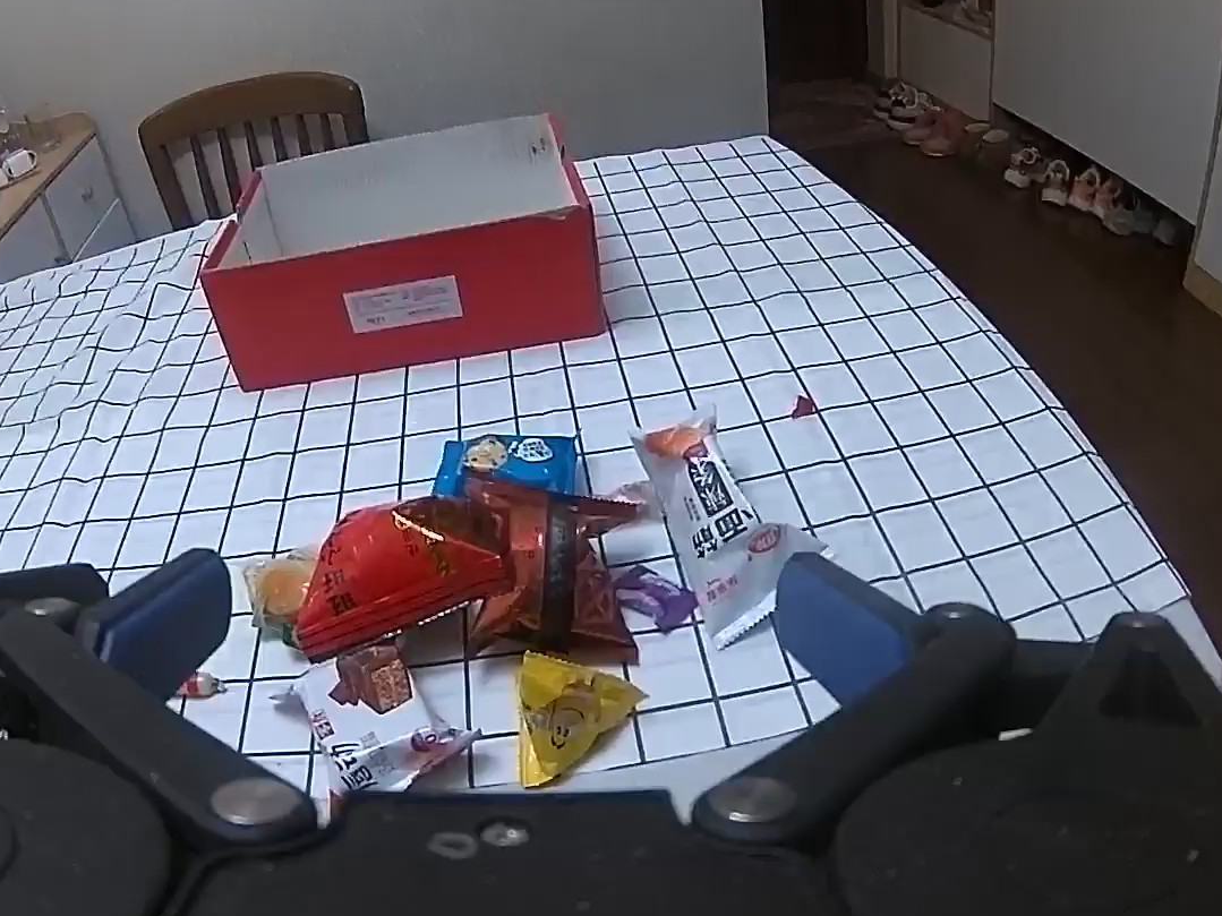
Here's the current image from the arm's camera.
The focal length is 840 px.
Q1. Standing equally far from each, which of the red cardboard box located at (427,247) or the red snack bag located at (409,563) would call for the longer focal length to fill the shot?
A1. The red snack bag.

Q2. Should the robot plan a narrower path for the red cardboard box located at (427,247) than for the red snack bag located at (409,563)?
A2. No.

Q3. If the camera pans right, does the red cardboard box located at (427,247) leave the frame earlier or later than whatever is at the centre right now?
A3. Earlier.

